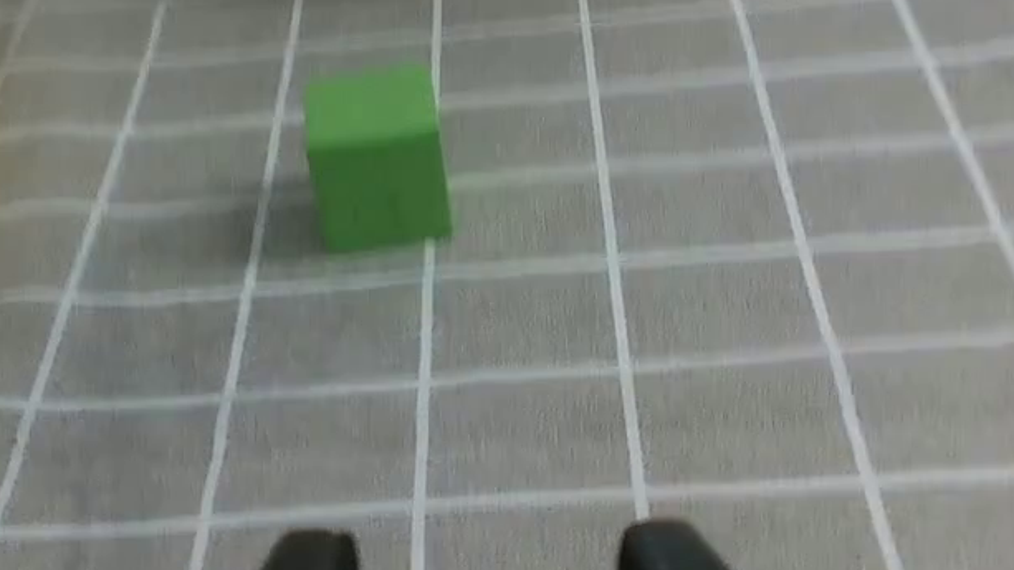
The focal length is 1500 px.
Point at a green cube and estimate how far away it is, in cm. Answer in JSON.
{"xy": [377, 167], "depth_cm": 38.2}
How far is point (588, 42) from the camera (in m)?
0.462
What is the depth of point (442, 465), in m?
0.334
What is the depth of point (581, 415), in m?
0.341
